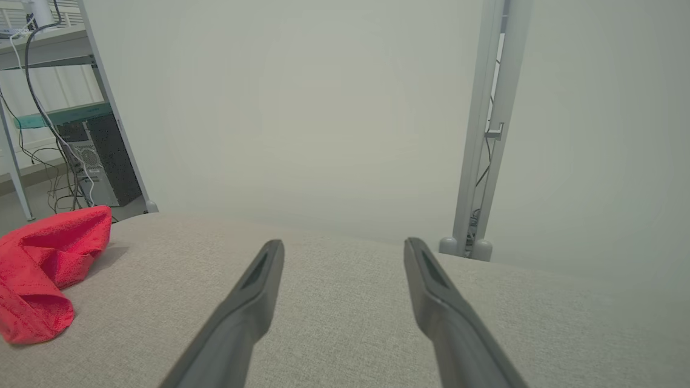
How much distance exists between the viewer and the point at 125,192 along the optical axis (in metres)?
1.70

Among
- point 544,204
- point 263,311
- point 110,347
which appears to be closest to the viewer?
point 263,311

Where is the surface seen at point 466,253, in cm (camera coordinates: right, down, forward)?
(29.6, 14.7, 72.5)

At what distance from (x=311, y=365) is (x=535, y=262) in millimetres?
621

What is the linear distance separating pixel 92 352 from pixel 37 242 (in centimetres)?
19.7

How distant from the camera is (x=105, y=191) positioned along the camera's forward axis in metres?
1.58

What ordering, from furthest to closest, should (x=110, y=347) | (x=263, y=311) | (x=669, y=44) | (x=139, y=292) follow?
(x=669, y=44) → (x=139, y=292) → (x=110, y=347) → (x=263, y=311)

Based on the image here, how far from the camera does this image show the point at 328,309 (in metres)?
0.31

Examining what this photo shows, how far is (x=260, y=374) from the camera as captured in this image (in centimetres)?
24.3

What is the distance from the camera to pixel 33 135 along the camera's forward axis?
201.9 centimetres

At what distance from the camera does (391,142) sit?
0.68 m

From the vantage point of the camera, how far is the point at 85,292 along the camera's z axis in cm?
35.9

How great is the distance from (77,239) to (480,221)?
0.74 metres

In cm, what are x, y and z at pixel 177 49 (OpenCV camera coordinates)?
(-42.1, -36.0, 76.9)

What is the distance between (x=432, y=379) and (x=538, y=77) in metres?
0.55

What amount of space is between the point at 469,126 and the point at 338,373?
0.54 m

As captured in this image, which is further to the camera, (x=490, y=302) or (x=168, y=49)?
(x=168, y=49)

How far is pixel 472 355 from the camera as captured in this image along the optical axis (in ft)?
0.20

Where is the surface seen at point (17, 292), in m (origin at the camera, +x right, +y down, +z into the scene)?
(-0.345, 0.102, 0.287)

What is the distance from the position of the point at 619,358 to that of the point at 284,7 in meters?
0.77

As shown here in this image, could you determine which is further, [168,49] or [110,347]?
[168,49]

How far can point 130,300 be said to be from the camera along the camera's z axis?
0.34 metres

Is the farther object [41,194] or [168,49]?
[41,194]
